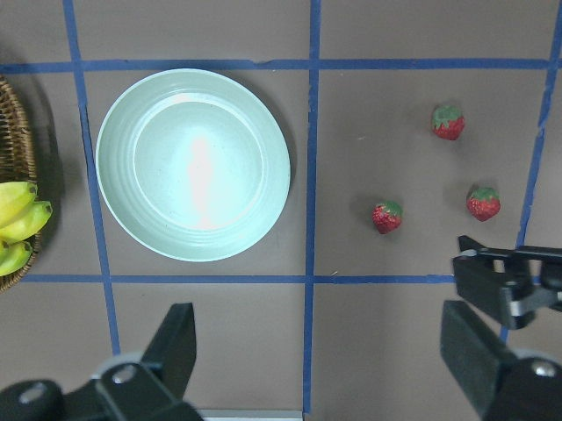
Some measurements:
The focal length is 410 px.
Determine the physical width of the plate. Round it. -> 20 centimetres.
